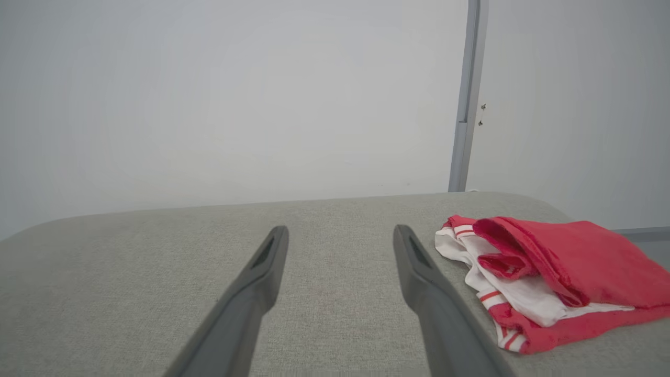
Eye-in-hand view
1. Compare the depth of the surface at x=608, y=128 and the surface at x=226, y=212. Which is farther? Tell me briefly.
The farther one is the surface at x=608, y=128.
2. Depth of the surface at x=169, y=151 from the viewer in cm? Tell me briefly.
Estimated at 63.5 centimeters.
3. How much more remote from the camera is the surface at x=579, y=128 than the surface at x=503, y=257 in cm? Tell me briefly.
Approximately 38.0 centimeters.
4. How much distance separates the camera from the surface at x=503, y=174 in cm? Tell me briefly.
I'd estimate 68.5 centimeters.
5. How far does the surface at x=391, y=166 lie from the point of view of this shot in cm? Tell me briefly.
It's roughly 63.9 centimeters from the lens.
6. For the log: distance between the surface at x=503, y=257 and the surface at x=608, y=128 in cm? Tell me briefly.
About 69.4 centimeters.
